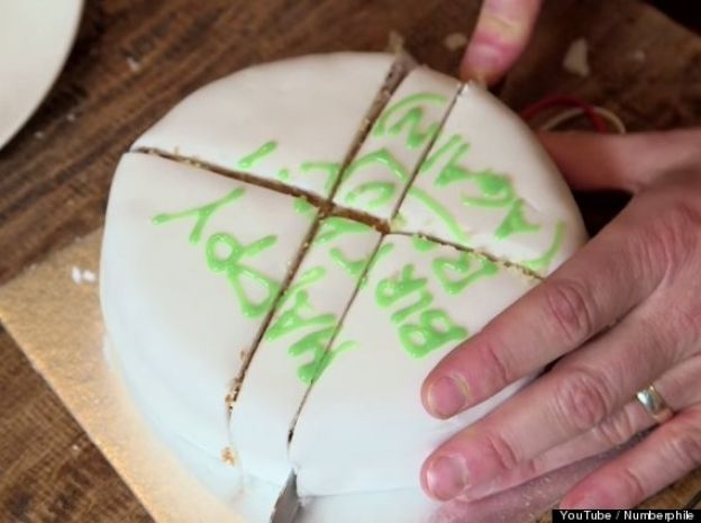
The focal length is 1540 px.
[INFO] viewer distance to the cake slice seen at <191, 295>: 61.9 cm.
